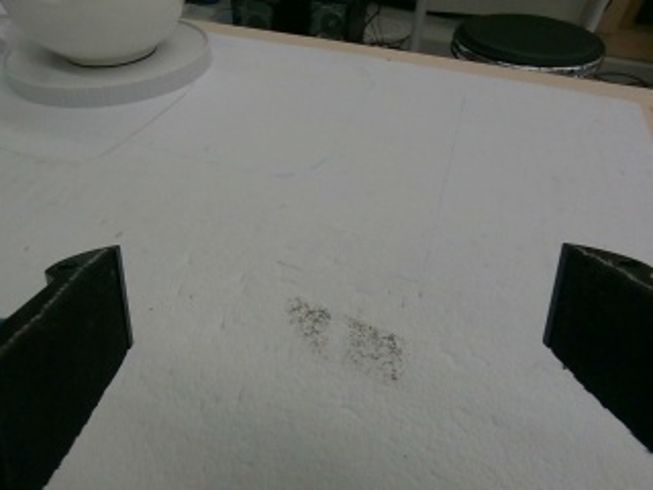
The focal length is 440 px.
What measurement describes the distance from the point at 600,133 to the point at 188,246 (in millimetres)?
286

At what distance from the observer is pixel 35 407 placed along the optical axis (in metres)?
0.06

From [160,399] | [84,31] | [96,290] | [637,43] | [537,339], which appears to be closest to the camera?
[96,290]

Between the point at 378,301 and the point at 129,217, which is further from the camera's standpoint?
the point at 129,217

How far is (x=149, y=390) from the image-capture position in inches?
6.19

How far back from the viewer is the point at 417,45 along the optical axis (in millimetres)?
1754

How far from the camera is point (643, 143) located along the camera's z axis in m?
0.31

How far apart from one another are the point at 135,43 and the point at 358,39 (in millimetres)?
1643

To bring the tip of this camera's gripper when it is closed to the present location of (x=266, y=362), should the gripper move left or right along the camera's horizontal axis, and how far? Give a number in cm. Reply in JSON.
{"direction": "left", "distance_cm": 2.3}

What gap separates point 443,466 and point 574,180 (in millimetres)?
200

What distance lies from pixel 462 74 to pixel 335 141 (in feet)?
0.52

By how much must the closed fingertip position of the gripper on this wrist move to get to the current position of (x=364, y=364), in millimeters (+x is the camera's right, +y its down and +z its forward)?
(15, 38, 60)

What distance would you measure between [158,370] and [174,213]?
9.4 centimetres

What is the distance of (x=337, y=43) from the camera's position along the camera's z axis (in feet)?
1.54

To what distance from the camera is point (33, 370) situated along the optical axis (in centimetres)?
5.9

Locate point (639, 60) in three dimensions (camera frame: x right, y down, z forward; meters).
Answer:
(1.413, -0.838, 2.126)

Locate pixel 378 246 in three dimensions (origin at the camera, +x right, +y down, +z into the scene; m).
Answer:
(0.025, 0.001, 0.222)

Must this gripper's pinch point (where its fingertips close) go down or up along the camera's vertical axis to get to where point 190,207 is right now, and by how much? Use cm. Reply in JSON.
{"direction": "up", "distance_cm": 2.9}

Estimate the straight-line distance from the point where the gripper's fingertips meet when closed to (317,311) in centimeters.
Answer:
8.0

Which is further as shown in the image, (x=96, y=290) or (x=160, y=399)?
(x=160, y=399)

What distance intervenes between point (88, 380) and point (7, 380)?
0.02m

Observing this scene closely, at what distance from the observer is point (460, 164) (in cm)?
28.0

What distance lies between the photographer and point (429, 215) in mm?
242

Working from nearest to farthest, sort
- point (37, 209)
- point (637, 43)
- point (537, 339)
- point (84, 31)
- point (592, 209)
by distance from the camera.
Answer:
point (537, 339)
point (37, 209)
point (592, 209)
point (84, 31)
point (637, 43)

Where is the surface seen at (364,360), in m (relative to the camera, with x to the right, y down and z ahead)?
(0.014, 0.045, 0.174)

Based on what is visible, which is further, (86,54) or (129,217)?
(86,54)

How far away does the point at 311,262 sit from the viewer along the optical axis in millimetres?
211
